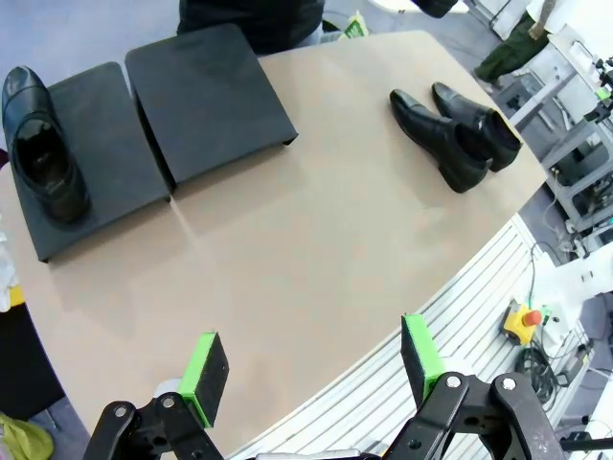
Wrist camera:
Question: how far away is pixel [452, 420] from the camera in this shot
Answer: 8.0 cm

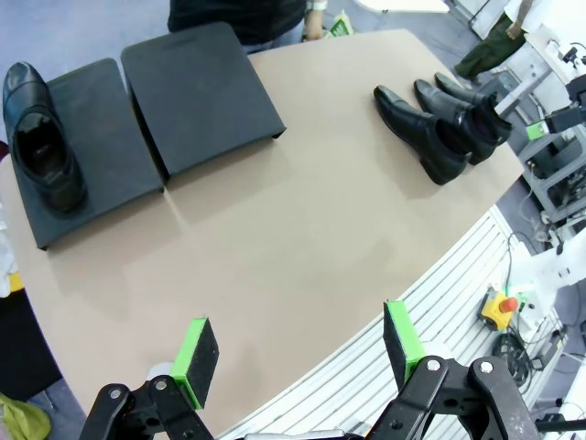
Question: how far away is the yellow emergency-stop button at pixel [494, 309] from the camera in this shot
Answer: 71.5 cm

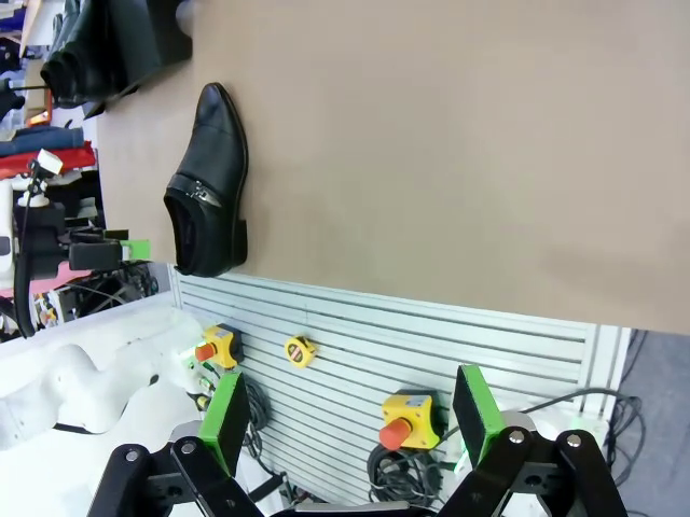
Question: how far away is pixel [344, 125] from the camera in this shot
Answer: 41.6 cm

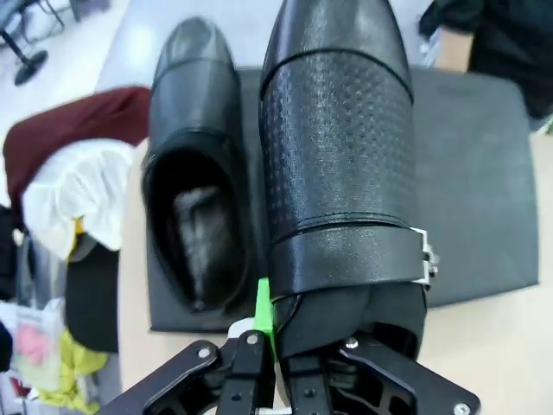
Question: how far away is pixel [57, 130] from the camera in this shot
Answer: 58.5 cm

